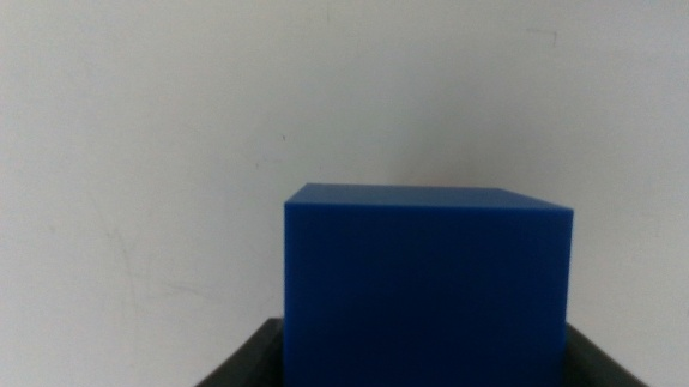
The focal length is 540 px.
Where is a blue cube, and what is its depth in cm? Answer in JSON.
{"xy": [427, 304], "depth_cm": 10.2}
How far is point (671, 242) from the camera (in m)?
0.266
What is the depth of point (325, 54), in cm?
27.3
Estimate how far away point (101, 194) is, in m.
0.273
